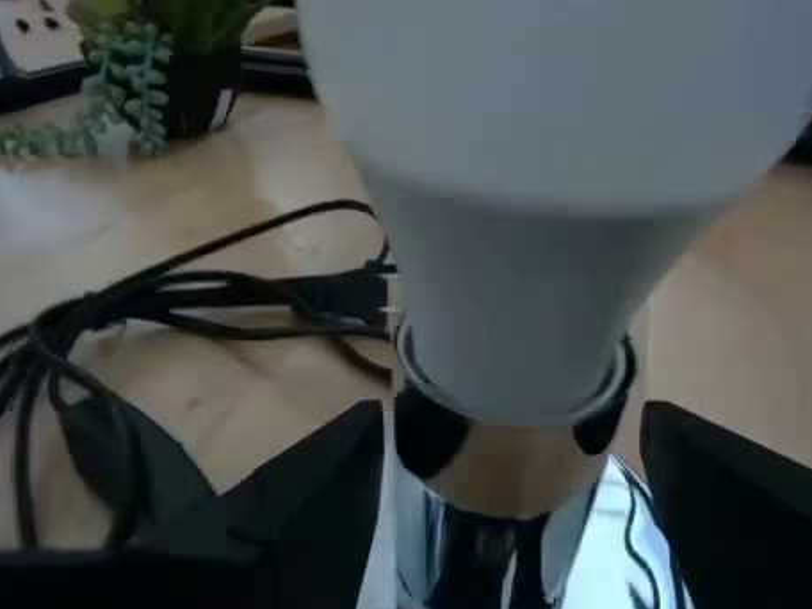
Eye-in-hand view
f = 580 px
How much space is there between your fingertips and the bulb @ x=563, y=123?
Approximately 69 mm
